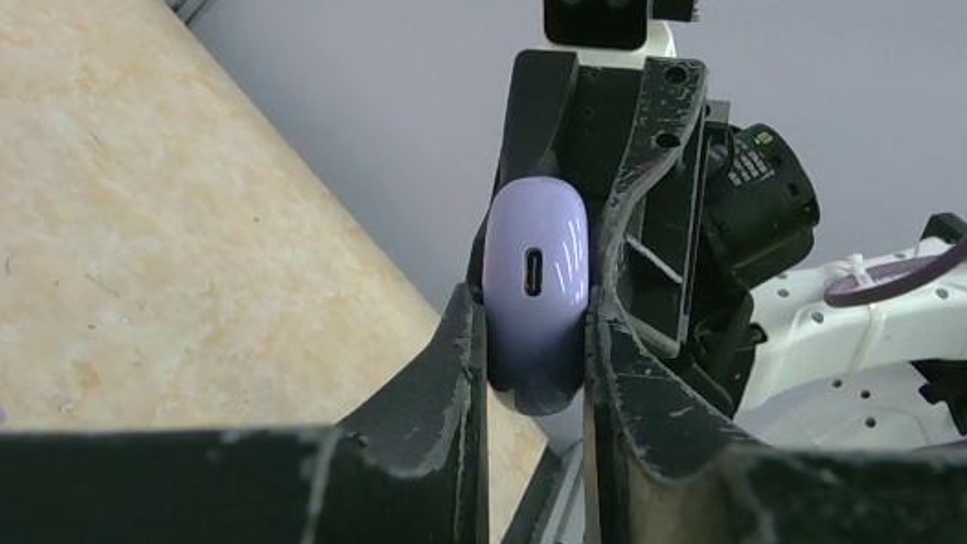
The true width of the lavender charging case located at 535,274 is 19 mm.
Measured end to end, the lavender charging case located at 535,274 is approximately 45 mm.
